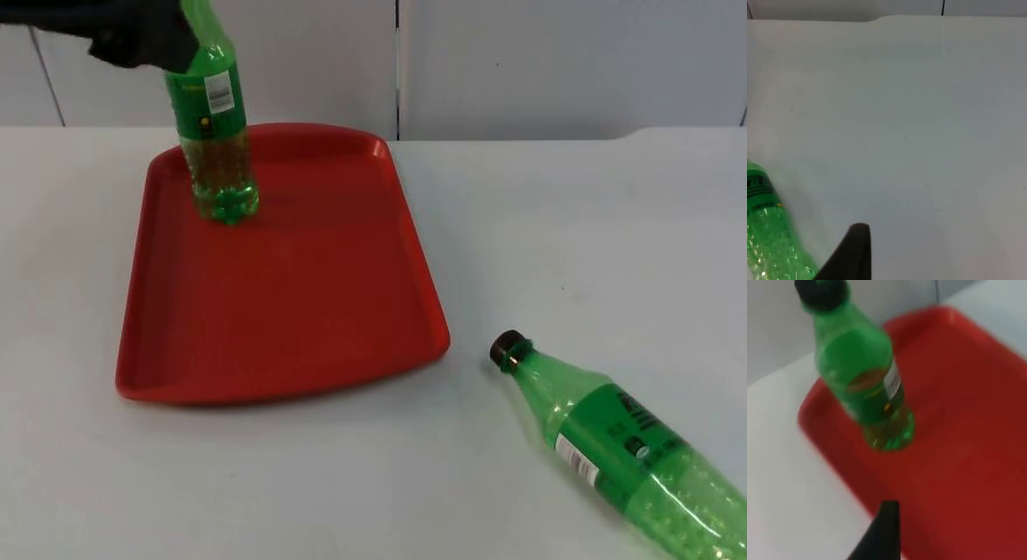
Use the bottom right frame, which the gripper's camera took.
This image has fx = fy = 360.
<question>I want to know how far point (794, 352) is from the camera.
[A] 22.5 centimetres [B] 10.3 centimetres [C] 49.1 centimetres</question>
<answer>C</answer>
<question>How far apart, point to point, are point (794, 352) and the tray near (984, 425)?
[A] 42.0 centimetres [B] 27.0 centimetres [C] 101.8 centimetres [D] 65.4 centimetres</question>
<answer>B</answer>
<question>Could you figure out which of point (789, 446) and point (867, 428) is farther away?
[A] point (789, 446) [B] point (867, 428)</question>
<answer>A</answer>
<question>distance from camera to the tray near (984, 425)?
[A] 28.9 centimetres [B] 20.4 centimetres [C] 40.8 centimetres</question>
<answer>C</answer>
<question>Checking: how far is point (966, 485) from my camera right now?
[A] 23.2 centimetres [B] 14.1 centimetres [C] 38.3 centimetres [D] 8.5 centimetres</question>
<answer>C</answer>
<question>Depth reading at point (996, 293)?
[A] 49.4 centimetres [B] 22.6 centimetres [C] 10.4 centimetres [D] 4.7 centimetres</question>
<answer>A</answer>
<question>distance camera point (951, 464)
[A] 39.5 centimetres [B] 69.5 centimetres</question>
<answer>A</answer>
